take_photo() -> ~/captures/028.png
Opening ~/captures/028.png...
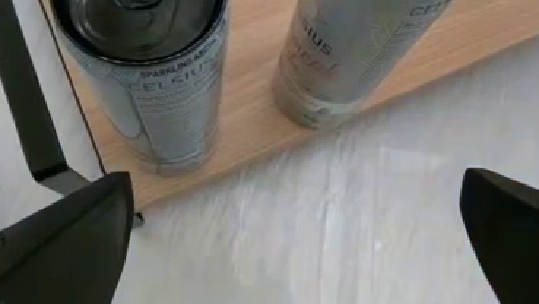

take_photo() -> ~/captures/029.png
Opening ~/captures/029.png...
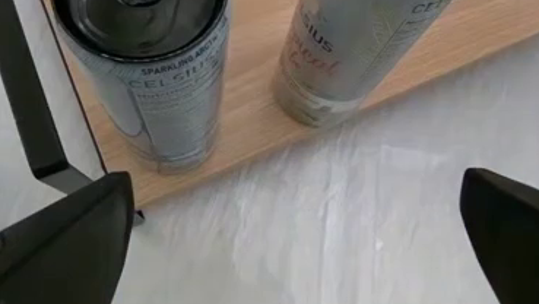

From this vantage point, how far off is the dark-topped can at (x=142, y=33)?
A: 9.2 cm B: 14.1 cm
B
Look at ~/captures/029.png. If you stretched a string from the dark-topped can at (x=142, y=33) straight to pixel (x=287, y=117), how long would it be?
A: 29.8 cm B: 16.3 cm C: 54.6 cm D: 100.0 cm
B
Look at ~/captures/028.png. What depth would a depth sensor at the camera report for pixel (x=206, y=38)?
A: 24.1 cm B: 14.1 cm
B
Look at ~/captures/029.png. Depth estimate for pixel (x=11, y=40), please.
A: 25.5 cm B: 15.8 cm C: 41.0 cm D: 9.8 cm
B
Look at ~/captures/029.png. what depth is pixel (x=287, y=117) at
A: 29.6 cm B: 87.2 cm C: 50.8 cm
A
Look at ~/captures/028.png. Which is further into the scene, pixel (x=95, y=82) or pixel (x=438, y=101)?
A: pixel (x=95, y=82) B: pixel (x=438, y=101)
B
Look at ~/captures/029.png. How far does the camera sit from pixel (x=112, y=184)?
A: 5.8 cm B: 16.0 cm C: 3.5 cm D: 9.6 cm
D
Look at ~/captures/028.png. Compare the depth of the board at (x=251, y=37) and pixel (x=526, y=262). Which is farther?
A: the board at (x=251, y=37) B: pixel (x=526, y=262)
A
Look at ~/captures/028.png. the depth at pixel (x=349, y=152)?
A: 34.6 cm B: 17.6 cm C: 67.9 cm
A
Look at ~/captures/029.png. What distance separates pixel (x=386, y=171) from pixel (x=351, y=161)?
2.6 cm.
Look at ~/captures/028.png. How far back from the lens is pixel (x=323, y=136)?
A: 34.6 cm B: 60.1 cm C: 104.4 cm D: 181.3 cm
A
